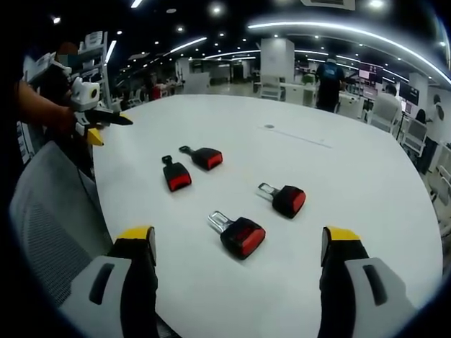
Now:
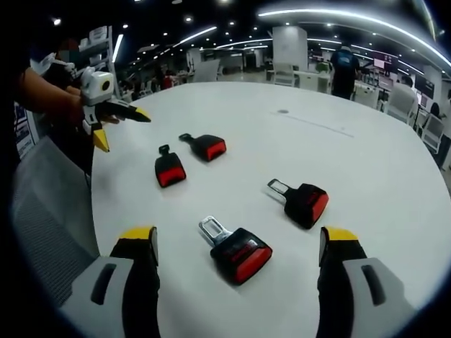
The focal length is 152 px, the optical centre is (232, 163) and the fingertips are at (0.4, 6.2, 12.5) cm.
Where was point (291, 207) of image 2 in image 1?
[277, 203]
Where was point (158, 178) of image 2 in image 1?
[168, 184]
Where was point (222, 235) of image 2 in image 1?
[228, 223]
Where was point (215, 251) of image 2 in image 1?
[223, 235]
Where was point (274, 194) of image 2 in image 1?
[263, 194]
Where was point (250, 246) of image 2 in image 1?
[249, 229]
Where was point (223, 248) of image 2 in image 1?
[229, 232]
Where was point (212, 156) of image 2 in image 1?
[211, 165]
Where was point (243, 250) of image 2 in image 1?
[244, 232]
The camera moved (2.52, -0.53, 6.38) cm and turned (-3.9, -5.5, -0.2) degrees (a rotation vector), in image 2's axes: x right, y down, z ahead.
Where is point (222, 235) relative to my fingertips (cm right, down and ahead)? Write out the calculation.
Match in image 1: (228, 223)
Lens distortion: small
Without the rotation = (228, 223) rotated by (3.9, 5.5, 0.2) degrees = (242, 211)
Parallax in y = 211 - 235 = -24 px
Pixels from centre = 211 - 163 = 48 px
Depth = (focal length * move down - pixels from centre * move ahead) / parallax = (152 * (-0.53) - 48 * 6.38) / (-24) = (-80.56 - 306.24) / (-24) = -386.8 / (-24) = 16.1 cm
Right of the camera: about -1.1 cm
Down from the camera: about 8.3 cm
From the fingertips = (right, down, depth) - fingertips = (-1.1, 8.3, 16.1) - (0.4, 6.2, 12.5) = (-1.5, 2.1, 3.6) cm
If I closed now, would that point be between the fingertips? no
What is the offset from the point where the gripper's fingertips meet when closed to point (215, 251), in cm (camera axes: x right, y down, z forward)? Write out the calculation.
Match in image 1: (223, 235)
Lens distortion: too large to triangulate
Estimated depth: about 13.6 cm
Right of the camera: about -1.7 cm
Down from the camera: about 9.1 cm
From the fingertips = (right, down, depth) - fingertips = (-1.7, 9.1, 13.6) - (0.4, 6.2, 12.5) = (-2.1, 2.9, 1.1) cm
If I closed now, would that point be between the fingertips? no
